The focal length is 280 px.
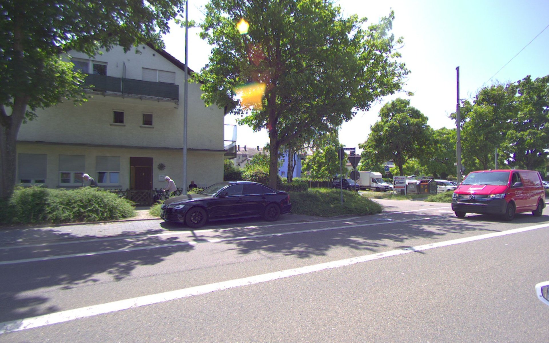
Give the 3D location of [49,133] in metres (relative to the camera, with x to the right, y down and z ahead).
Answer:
(-12.69, -2.13, 15.71)

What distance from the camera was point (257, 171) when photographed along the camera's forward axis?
58.2ft

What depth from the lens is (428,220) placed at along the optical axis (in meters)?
10.0

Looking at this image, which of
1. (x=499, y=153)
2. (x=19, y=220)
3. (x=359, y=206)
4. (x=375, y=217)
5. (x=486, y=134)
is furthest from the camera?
(x=499, y=153)

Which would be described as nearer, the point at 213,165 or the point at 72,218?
the point at 72,218

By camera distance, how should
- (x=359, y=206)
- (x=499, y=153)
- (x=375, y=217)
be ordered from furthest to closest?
(x=499, y=153), (x=359, y=206), (x=375, y=217)

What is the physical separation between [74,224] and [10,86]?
442 centimetres

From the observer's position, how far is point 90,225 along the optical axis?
8.70 metres

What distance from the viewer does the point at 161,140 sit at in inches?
708

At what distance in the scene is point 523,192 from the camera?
11397 millimetres

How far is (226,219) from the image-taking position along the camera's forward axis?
10.4 meters

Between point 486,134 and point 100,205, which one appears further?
point 486,134

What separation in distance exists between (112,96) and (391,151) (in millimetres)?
26464

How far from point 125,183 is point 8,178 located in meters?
8.07

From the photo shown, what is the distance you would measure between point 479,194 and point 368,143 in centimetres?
1828

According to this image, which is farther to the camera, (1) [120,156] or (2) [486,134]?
(2) [486,134]

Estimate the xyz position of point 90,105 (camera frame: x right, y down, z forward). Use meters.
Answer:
(-10.90, -3.81, 16.49)

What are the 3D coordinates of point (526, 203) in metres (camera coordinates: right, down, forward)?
(10.31, 1.19, 11.60)

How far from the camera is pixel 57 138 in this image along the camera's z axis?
15.9 metres

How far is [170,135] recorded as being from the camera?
59.6ft

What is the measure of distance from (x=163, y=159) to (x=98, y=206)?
848 centimetres

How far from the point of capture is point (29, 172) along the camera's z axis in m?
15.5

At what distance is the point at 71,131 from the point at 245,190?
38.4 ft
